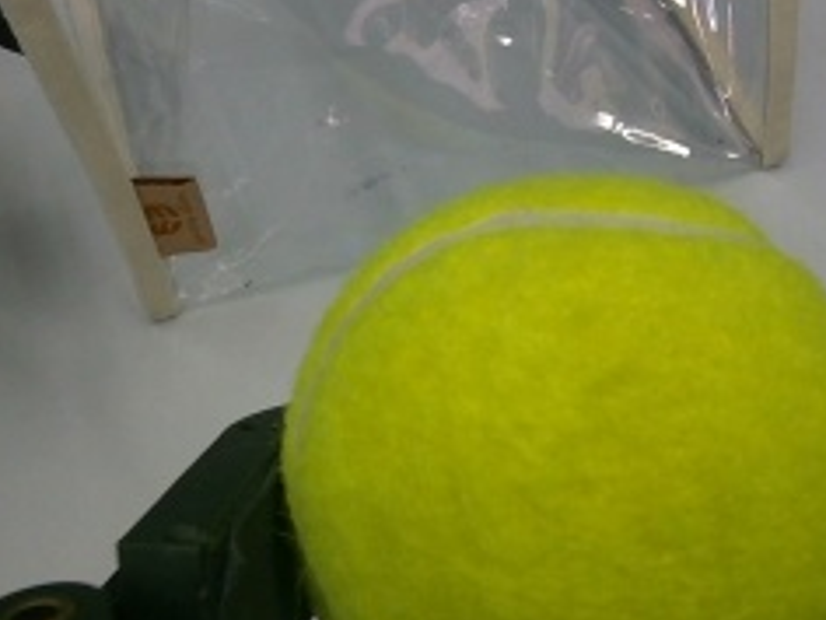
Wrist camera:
Query: If the image were flipped top to bottom before planning, on which side, left or right, would the small tan tag near column 173, row 218 appear?
Result: left
Query: If this photo were printed and then turned round through a full circle, which side would the ball be on, left or right?
Result: right
Query: Which would a lidar pulse from the camera bounce back from sooner: the ball or the small tan tag near column 173, row 218?
Result: the ball
Query: Does a push to the right in the image carry the small tan tag near column 173, row 218 away from or toward the ball?
Result: toward
Query: Applying a synthetic depth-of-field filter focused right near the lens, which would lose more detail, the ball or the small tan tag near column 173, row 218?
Result: the small tan tag
